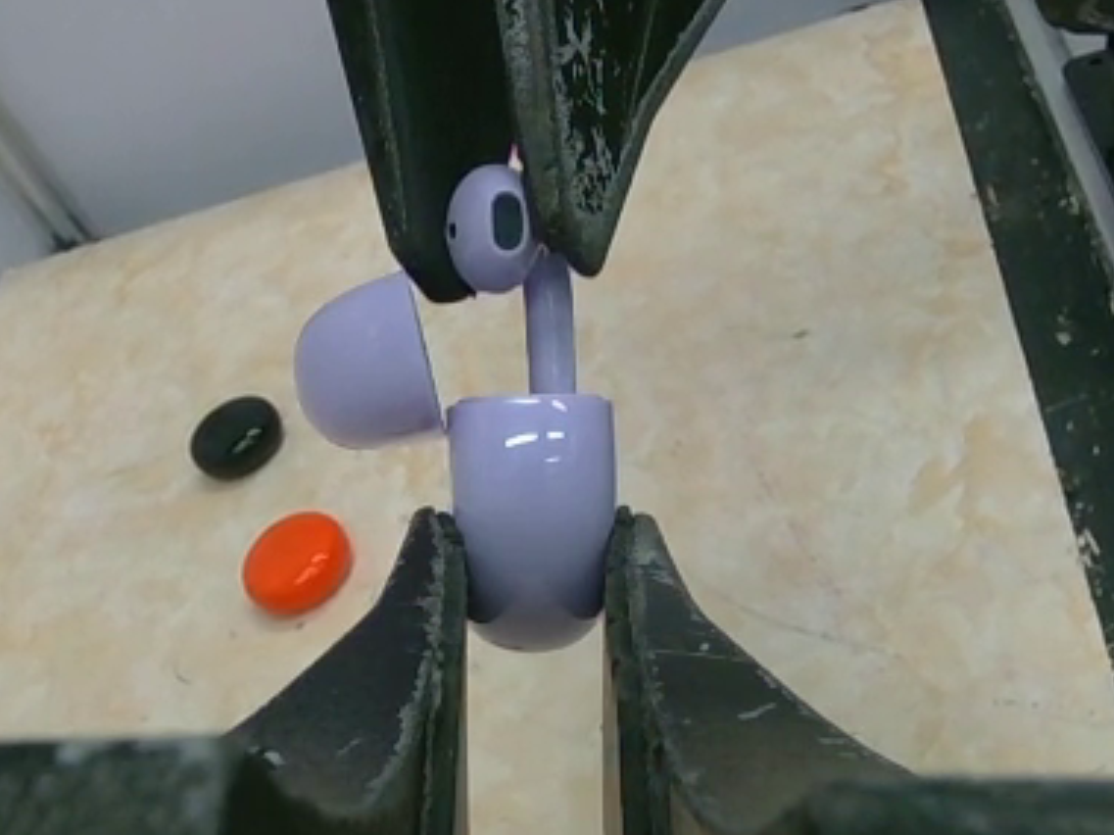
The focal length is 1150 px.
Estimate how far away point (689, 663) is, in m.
0.100
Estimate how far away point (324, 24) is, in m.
0.809
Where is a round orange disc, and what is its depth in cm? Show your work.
Pixel: (295, 574)
Opposite edges: (257, 604), (336, 525)
Size in pixels = sqrt((336 - 257)^2 + (604 - 525)^2) = 112 px
Actual size ≈ 4.7 cm
Distance = focal length * actual size / size in pixels = 1150 * 4.7 / 112 = 48.3 cm
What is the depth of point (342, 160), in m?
0.887
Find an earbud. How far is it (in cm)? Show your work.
Pixel: (489, 221)
Opposite edges: (474, 171), (505, 291)
Size in pixels = sqrt((505 - 474)^2 + (291 - 171)^2) = 124 px
Actual size ≈ 1.5 cm
Distance = focal length * actual size / size in pixels = 1150 * 1.5 / 124 = 13.9 cm
